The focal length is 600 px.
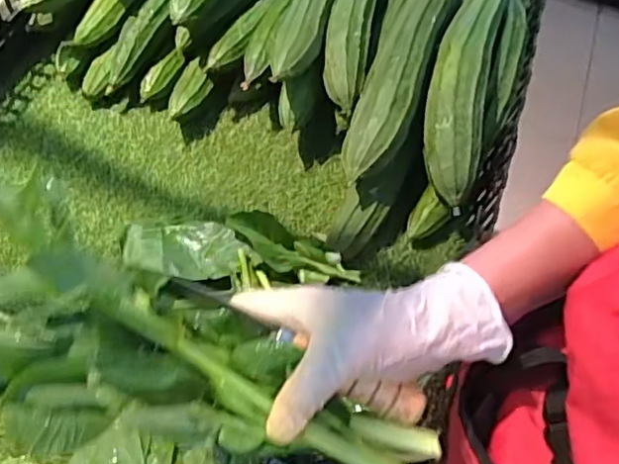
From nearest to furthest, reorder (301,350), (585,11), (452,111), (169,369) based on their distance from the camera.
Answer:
1. (169,369)
2. (301,350)
3. (452,111)
4. (585,11)

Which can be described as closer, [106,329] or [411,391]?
[106,329]

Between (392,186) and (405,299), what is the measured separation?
0.923 ft

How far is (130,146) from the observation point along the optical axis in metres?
0.686

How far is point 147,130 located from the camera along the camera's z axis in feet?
2.322

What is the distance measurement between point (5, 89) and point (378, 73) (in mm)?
480

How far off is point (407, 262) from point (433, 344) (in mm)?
295

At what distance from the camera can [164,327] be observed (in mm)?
335

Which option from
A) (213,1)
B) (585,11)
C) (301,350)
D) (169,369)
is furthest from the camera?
(585,11)

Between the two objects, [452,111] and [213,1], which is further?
[213,1]

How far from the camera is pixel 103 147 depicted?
68.2 centimetres

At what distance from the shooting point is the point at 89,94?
69.9 cm

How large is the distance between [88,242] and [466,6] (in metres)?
0.496

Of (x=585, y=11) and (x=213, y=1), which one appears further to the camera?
(x=585, y=11)

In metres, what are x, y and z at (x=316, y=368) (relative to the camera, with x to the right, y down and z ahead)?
(0.002, 0.075, 0.337)

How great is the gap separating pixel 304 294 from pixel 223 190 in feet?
1.069

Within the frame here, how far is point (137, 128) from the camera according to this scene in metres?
0.706

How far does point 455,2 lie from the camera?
699mm

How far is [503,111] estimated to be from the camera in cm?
69.4

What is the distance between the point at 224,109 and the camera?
0.732 meters

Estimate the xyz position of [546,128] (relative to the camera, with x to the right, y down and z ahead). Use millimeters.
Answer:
(858, -389, 2340)

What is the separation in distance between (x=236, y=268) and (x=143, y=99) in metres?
0.271

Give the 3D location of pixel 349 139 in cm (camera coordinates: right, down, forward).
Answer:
(3.7, -9.2, 60.2)
